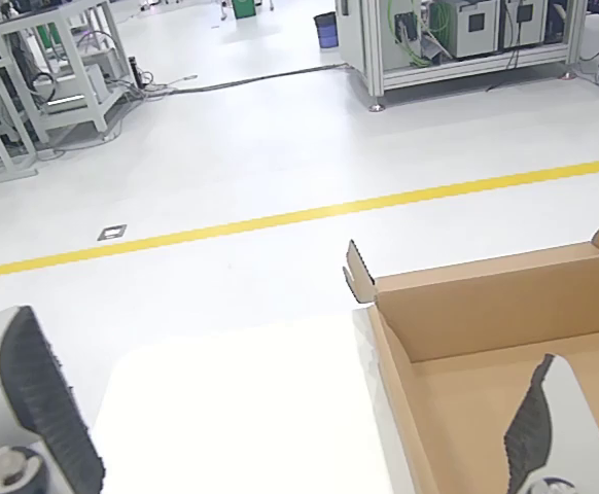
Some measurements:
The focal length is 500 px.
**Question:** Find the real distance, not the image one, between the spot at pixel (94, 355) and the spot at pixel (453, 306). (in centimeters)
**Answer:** About 145.7 cm apart.

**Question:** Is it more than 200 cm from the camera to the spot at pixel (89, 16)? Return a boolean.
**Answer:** true

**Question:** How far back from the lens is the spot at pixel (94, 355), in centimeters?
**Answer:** Around 157.3 cm.

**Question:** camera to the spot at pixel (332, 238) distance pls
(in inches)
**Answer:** Maybe 77.6 in.

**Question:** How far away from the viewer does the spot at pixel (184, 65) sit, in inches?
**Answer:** It's about 189.1 in away.

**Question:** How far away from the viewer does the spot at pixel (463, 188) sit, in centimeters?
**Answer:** It's 214.3 cm away.

